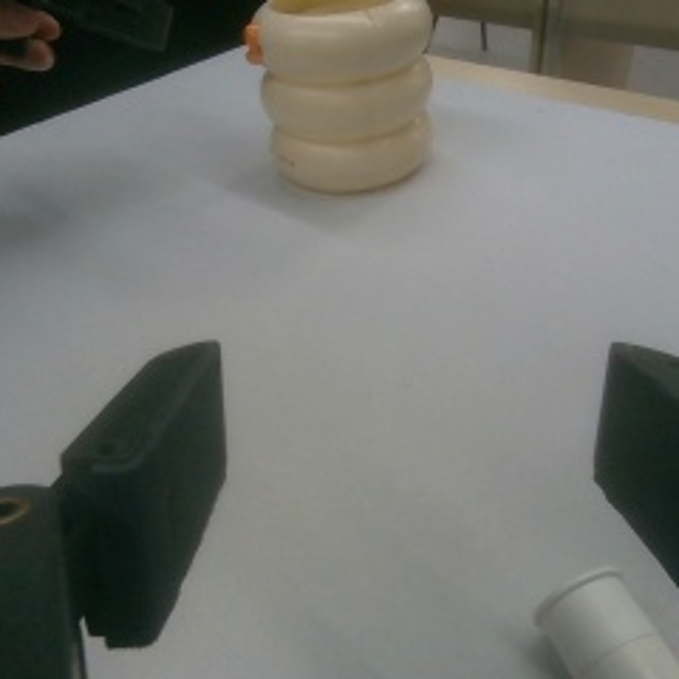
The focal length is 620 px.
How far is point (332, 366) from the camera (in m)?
0.265
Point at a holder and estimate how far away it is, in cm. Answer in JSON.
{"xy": [346, 89], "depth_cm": 33.5}
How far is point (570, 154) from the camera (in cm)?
39.7
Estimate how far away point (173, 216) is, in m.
0.374
